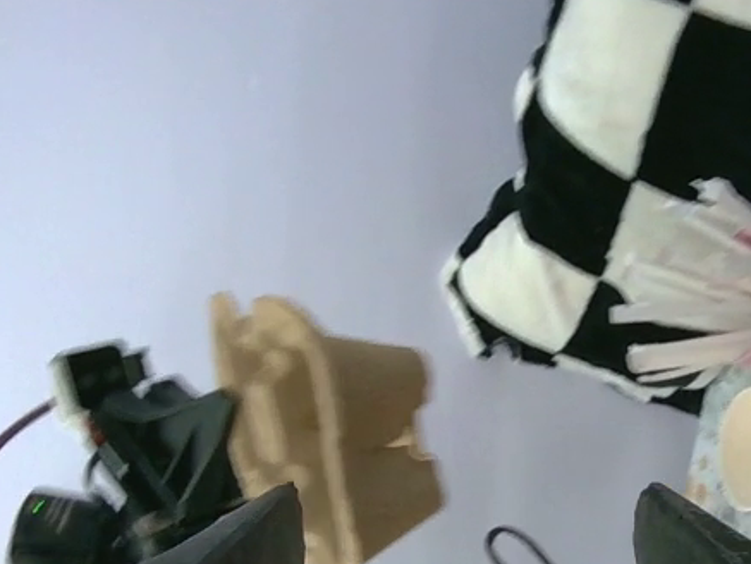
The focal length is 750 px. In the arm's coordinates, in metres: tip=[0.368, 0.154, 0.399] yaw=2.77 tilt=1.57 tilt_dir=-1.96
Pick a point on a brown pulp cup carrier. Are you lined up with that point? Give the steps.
Brown pulp cup carrier: at (327, 387)
Where the gripper would land if lowered vertically: right of the picture
Offset right in the picture: about -0.058 m
Offset up in the picture: about 0.071 m
Picture right, in the arm's axes = (cos(yaw), sin(yaw)) = (cos(2.77), sin(2.77)) = (-0.932, 0.363)
Picture up, in the arm's axes = (-sin(yaw), cos(yaw)) = (-0.363, -0.932)
Move = offset right * picture right + offset up * picture up = -0.058 * (-0.932, 0.363) + 0.071 * (-0.363, -0.932) = (0.028, -0.087) m
New position = tip + move = (0.368, 0.154) + (0.028, -0.087) = (0.396, 0.067) m
Length of the move = sqrt(0.028^2 + (-0.087)^2) = 0.091 m
Lined up (within 0.02 m)? 0.091 >= 0.02, so no
